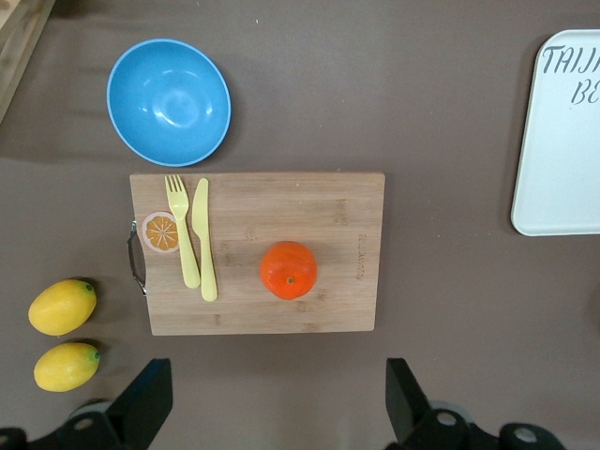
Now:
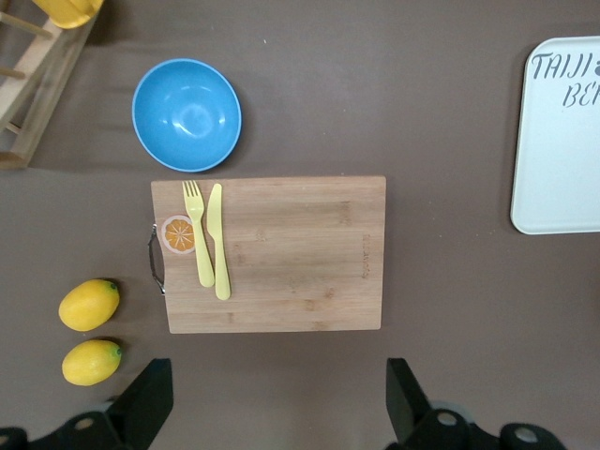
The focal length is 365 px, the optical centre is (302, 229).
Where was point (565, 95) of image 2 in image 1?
[574, 91]
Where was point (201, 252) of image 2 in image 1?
[185, 251]
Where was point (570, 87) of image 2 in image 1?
[580, 83]
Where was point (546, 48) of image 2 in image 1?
[558, 40]
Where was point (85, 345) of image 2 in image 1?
[59, 349]
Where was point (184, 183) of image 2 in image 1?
[166, 177]
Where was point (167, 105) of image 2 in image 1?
[147, 91]
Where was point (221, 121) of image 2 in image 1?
[208, 110]
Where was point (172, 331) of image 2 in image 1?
[154, 333]
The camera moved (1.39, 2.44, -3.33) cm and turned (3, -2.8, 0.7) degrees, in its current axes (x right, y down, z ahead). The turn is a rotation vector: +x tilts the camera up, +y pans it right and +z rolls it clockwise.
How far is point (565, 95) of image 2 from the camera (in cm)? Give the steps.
Same point in image 1: (574, 91)
Lens distortion: small
Corrected for the turn = (574, 91) rotated by (-3, 2.8, -0.7) degrees = (596, 104)
Parallax in x = 596 − 565 = 31 px
Pixels from centre = 596 − 302 = 294 px
Depth = (focal length × move right − pixels from centre × move ahead) ÷ parallax = (365 × 1.39 − 294 × (-3.33)) ÷ 31 = (507.35 − (-979.02)) ÷ 31 = 1486.37 ÷ 31 = 47.9 cm
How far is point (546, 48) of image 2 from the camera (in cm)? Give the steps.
Same point in image 1: (558, 40)
Lens distortion: small
Corrected for the turn = (558, 40) rotated by (-3, 2.8, -0.7) degrees = (576, 54)
Parallax in x = 576 − 546 = 30 px
Pixels from centre = 576 − 302 = 274 px
Depth = (focal length × move right − pixels from centre × move ahead) ÷ parallax = (365 × 1.39 − 274 × (-3.33)) ÷ 30 = (507.35 − (-912.42)) ÷ 30 = 1419.77 ÷ 30 = 47.3 cm
